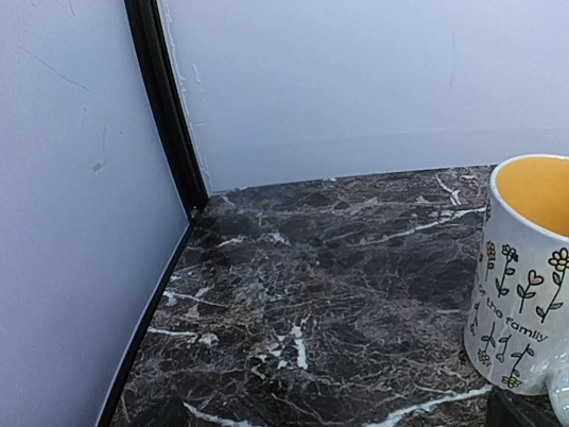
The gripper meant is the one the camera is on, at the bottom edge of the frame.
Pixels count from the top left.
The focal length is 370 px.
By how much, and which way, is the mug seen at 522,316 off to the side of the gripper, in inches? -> Right 3.5 inches
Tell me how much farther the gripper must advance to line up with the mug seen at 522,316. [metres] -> Around 0.060 metres
